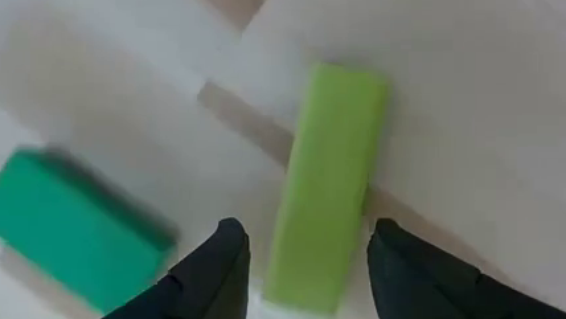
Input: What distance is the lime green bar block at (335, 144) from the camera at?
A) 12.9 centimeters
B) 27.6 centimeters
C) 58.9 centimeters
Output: A
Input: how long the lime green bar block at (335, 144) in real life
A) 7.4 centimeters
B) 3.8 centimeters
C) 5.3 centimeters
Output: A
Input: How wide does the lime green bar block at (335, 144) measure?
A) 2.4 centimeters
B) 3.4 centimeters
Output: A
